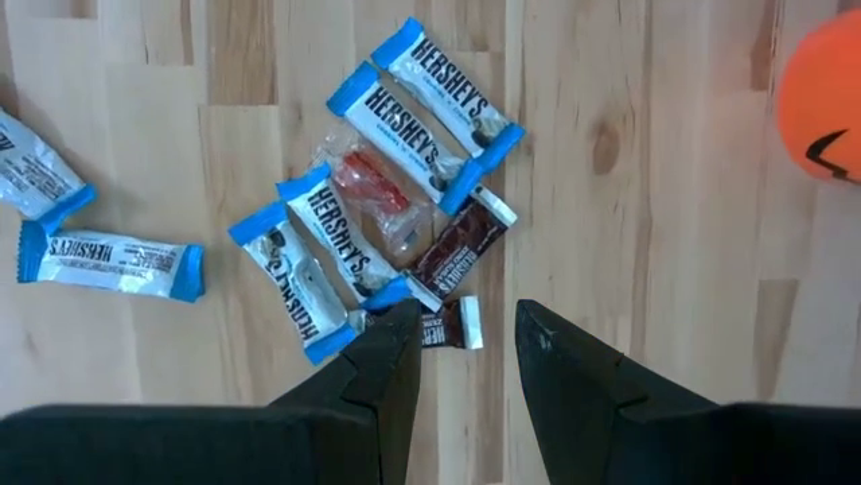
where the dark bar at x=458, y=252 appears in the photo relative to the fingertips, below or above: above
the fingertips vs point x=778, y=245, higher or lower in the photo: lower
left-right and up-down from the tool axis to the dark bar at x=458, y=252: 4 millimeters right and 37 millimeters down
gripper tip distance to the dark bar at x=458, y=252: 150 millimeters
